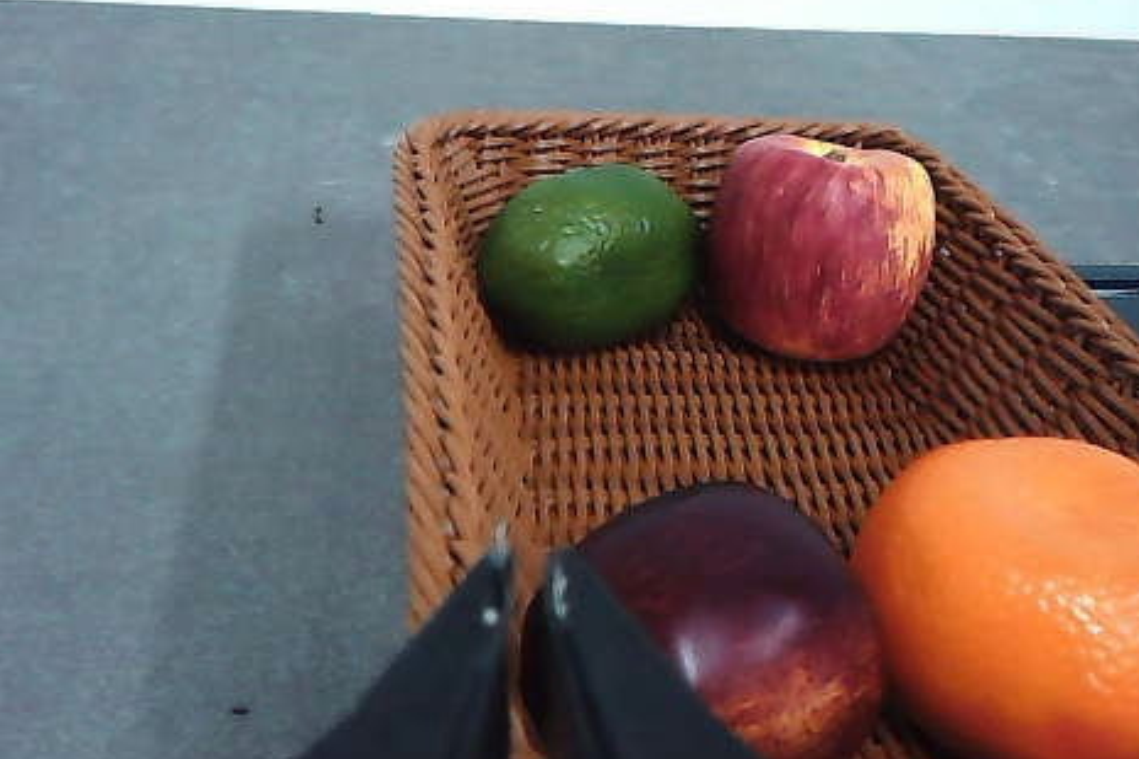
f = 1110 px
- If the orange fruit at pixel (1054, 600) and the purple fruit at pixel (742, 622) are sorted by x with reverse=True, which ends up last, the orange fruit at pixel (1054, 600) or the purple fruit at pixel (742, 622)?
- the purple fruit
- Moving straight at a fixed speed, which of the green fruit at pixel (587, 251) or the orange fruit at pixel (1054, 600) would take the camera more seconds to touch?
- the green fruit
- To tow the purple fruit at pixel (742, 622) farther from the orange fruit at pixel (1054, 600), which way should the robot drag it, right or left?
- left
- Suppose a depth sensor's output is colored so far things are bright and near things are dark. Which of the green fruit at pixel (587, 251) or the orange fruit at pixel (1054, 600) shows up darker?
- the orange fruit
